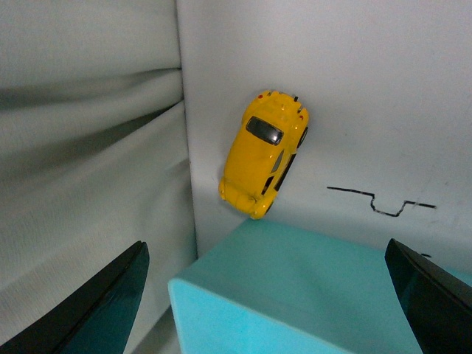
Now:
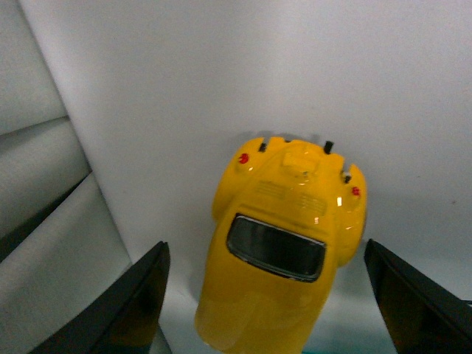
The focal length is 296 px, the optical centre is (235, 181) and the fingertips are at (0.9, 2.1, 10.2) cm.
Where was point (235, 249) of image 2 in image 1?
[249, 129]
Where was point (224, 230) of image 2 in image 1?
[246, 122]
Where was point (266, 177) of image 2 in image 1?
[267, 104]
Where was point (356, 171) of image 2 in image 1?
[304, 110]
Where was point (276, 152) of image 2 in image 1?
[274, 96]
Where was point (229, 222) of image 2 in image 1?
[248, 119]
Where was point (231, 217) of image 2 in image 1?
[250, 118]
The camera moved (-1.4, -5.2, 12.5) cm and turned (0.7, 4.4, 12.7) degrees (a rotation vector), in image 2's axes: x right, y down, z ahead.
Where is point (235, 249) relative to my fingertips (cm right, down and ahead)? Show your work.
Match in image 1: (249, 129)
Lens distortion: small
Corrected for the turn = (249, 129) rotated by (-0.7, -4.4, -12.7) degrees = (215, 133)
Disparity in y = 133 - 249 = -116 px
Pixels from centre = 133 - 181 = -48 px
Depth = (focal length * move down - pixels from centre * move ahead) / disparity = (296 * (-5.2) - (-48) * 12.5) / (-116) = (-1539.2 - (-600)) / (-116) = -939.2 / (-116) = 8.1 cm
Right of the camera = (x - centre x) * depth / focal length = (235 - 235) * 8.1 / 296 = 0.0 cm
Down from the camera = (y - centre y) * depth / focal length = (249 - 181) * 8.1 / 296 = 1.9 cm
From the fingertips = (right, down, depth) - fingertips = (0.0, 1.9, 8.1) - (0.9, 2.1, 10.2) = (-0.9, -0.2, -2.1) cm
Between the fingers? maybe
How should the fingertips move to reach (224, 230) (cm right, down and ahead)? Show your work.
Match in image 1: (246, 122)
Lens distortion: small
Corrected for the turn = (246, 122) rotated by (-0.7, -4.4, -12.7) degrees = (211, 127)
Disparity in y = 127 - 230 = -103 px
Pixels from centre = 127 - 181 = -54 px
Depth = (focal length * move down - pixels from centre * move ahead) / disparity = (296 * (-5.2) - (-54) * 12.5) / (-103) = (-1539.2 - (-675)) / (-103) = -864.2 / (-103) = 8.4 cm
Right of the camera = (x - centre x) * depth / focal length = (224 - 235) * 8.4 / 296 = -0.3 cm
Down from the camera = (y - centre y) * depth / focal length = (230 - 181) * 8.4 / 296 = 1.4 cm
From the fingertips = (right, down, depth) - fingertips = (-0.3, 1.4, 8.4) - (0.9, 2.1, 10.2) = (-1.2, -0.7, -1.8) cm
Between the fingers? maybe
